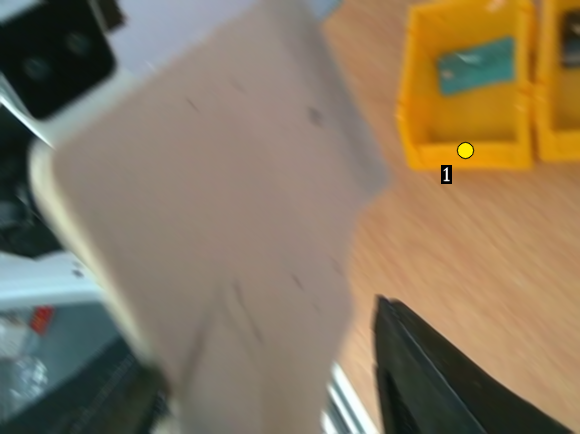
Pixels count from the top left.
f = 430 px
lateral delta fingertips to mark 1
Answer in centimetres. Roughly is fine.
18 centimetres to the right.
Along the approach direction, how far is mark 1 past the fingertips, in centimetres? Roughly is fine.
About 32 centimetres.
